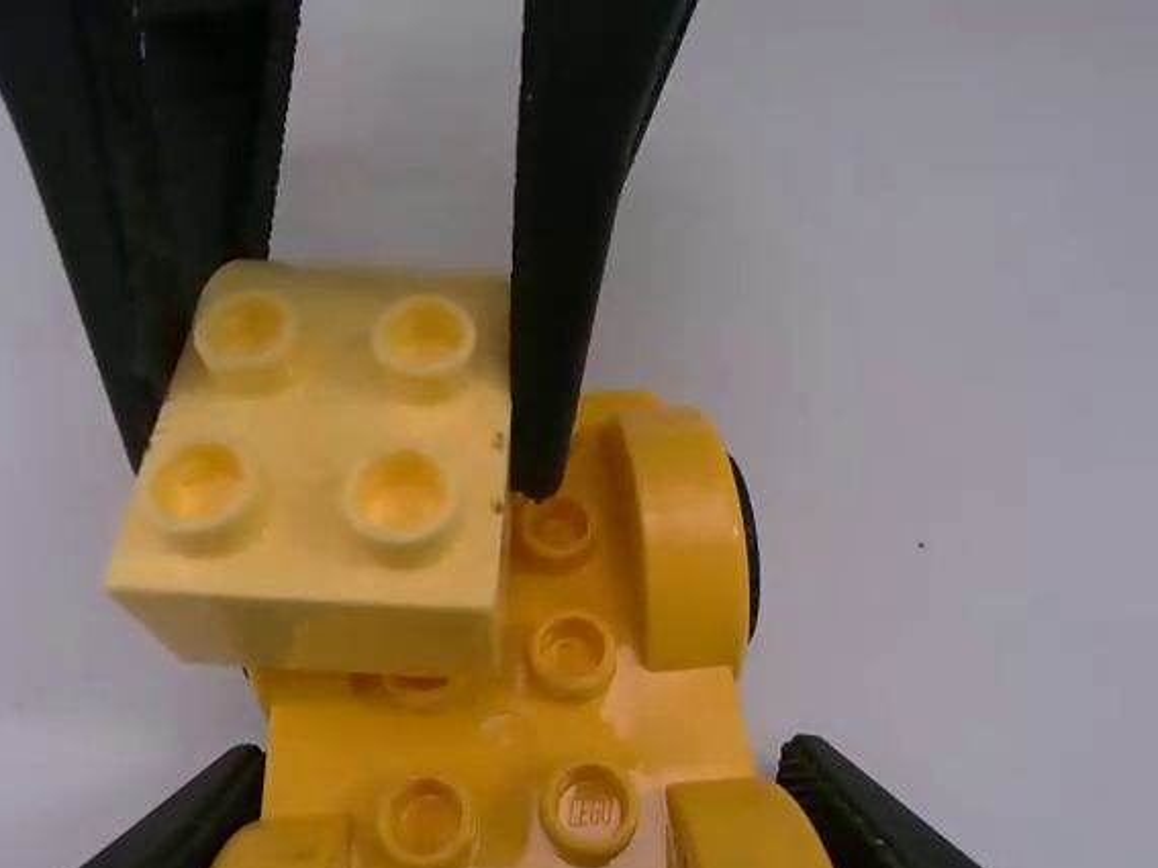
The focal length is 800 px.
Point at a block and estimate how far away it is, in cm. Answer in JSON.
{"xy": [315, 515], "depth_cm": 6.9}
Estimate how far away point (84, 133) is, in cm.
6.3
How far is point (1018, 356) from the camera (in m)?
0.139
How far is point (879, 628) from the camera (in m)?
0.113
